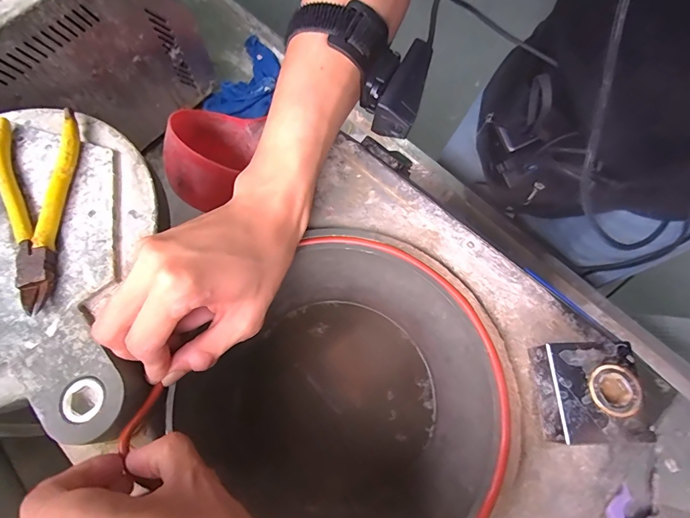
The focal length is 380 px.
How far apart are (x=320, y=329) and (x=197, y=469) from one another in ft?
0.67

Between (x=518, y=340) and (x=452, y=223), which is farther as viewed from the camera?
(x=452, y=223)

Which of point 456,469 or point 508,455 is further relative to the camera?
point 456,469

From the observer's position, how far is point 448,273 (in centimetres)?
26.3

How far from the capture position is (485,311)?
10.12 inches

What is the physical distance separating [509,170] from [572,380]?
1.218 ft

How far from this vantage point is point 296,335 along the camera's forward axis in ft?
1.21

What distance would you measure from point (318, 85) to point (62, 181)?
18.4cm

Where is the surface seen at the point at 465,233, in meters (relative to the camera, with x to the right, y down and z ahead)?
(0.088, -0.019, 0.282)

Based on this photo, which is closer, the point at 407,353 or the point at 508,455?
the point at 508,455

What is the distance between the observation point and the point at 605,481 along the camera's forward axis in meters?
0.22

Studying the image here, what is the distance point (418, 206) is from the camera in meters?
0.29

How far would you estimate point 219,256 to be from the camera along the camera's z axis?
0.663ft

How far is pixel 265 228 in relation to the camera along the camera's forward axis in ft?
0.75

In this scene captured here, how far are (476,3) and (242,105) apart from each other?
1.50 meters

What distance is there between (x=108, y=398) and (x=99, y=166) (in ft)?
0.53

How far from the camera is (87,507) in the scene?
0.14 metres

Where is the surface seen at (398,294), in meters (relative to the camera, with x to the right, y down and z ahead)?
(0.044, 0.030, 0.310)

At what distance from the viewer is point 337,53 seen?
0.26 metres

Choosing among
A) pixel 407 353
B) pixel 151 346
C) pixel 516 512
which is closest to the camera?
pixel 151 346

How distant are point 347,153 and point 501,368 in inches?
7.60

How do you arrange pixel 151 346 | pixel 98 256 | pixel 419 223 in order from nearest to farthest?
pixel 151 346, pixel 98 256, pixel 419 223

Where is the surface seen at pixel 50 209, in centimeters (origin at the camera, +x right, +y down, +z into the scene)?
(-19.2, -3.2, 24.1)
